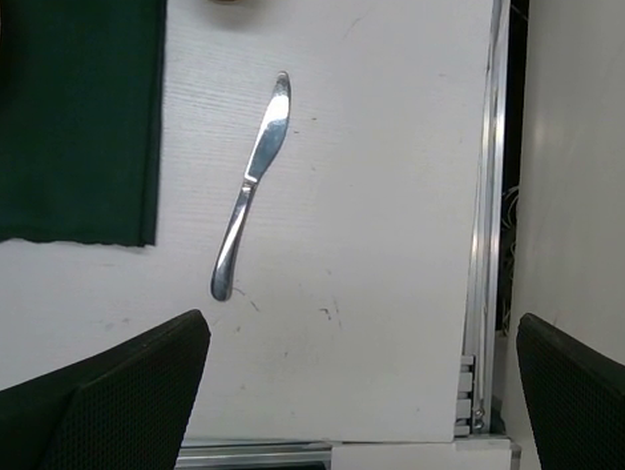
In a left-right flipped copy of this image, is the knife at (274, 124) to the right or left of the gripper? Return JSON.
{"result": "right"}

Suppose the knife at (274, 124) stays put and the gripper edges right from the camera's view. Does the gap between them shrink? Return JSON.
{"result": "no"}

